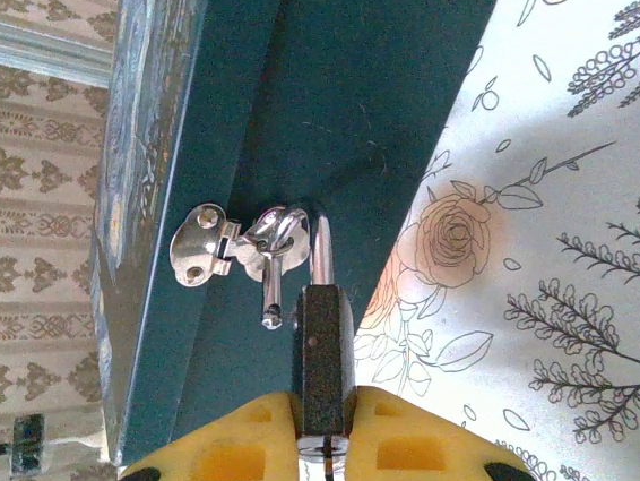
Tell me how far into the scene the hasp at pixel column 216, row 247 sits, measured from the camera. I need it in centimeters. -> Approximately 10.6 centimeters.
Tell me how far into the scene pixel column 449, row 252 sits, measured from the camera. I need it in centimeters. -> Approximately 12.5 centimeters.
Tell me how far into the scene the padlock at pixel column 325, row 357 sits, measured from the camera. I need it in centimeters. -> Approximately 8.9 centimeters.
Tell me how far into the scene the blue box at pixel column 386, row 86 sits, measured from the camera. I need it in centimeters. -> Approximately 11.2 centimeters.
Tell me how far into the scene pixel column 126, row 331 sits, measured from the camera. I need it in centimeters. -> Approximately 13.2 centimeters.
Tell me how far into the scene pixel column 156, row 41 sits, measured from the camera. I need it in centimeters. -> Approximately 12.1 centimeters.
